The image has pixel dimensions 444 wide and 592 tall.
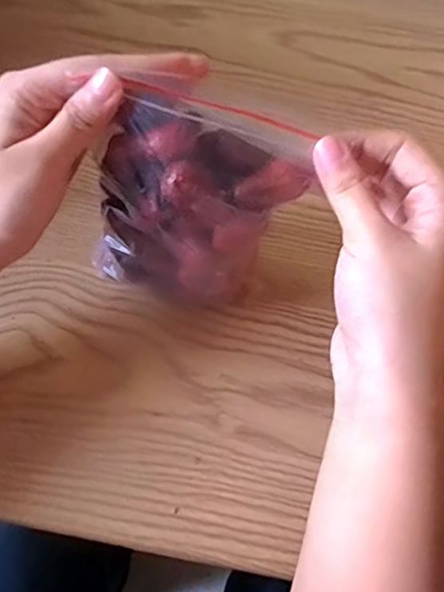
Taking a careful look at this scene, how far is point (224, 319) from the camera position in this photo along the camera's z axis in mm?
395

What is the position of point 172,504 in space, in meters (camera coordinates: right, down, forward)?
(-0.031, 0.127, 0.341)

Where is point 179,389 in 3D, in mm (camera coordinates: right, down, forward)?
(-29, 62, 371)

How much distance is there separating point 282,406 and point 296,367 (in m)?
0.03

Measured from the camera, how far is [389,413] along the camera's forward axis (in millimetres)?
244

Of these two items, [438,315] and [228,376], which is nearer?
[438,315]

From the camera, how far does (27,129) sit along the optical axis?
25.8 cm

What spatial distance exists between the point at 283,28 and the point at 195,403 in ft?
1.24

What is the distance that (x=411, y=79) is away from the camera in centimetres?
52.9

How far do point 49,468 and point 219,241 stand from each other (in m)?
0.17

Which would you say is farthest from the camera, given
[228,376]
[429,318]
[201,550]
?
[228,376]

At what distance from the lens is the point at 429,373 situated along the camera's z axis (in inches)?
9.55

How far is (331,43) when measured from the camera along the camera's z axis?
541 mm

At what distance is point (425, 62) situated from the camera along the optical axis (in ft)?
1.77

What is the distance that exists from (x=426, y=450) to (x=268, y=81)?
0.38 m

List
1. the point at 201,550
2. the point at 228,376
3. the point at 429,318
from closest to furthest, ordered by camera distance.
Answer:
1. the point at 429,318
2. the point at 201,550
3. the point at 228,376

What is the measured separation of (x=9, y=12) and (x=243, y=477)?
46.4cm

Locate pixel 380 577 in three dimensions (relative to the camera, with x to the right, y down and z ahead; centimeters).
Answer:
(6.7, 12.1, 24.7)

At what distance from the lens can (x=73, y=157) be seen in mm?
267

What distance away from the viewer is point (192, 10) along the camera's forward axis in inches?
21.31

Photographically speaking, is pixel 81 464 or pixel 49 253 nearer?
pixel 81 464

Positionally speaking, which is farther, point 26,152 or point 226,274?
point 226,274

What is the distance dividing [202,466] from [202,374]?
0.195 feet
